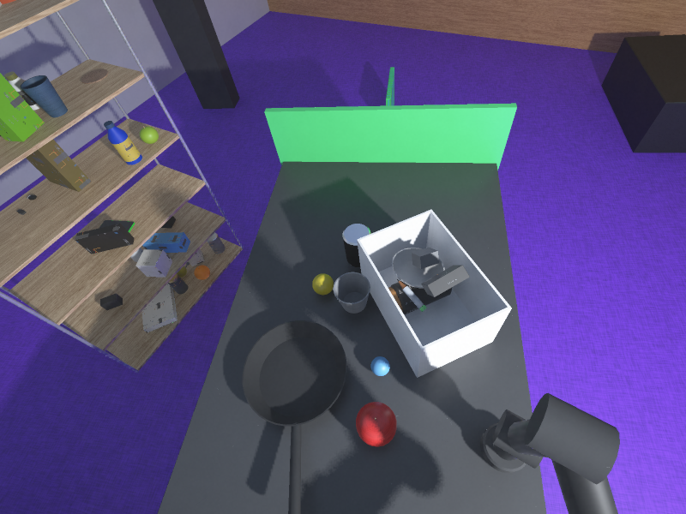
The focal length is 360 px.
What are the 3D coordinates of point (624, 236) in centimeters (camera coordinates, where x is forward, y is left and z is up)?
(181.5, -141.4, 10.5)

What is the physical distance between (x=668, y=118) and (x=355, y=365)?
226.6 cm

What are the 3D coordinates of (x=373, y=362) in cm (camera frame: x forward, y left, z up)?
(81.3, -6.8, -23.8)

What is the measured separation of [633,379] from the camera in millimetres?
1430

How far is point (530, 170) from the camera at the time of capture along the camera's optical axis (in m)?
2.15

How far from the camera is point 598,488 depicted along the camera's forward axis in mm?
382

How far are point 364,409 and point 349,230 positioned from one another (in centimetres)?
43.8

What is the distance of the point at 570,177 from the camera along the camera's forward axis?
2.08 m

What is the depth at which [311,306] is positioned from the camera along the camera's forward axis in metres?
0.96

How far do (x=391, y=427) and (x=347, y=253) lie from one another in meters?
0.44

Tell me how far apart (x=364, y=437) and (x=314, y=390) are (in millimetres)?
167

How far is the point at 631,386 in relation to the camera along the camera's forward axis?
1.41 m

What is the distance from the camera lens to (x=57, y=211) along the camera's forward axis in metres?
1.25

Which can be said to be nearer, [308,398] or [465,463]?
[465,463]

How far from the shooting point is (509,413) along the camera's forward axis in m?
0.62

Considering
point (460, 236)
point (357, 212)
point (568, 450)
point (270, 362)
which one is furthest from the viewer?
point (357, 212)

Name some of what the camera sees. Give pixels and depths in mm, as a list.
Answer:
- bowl [412,271]: 878 mm
- cup [352,291]: 962 mm
- ball [380,366]: 802 mm

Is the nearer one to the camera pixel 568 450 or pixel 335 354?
pixel 568 450
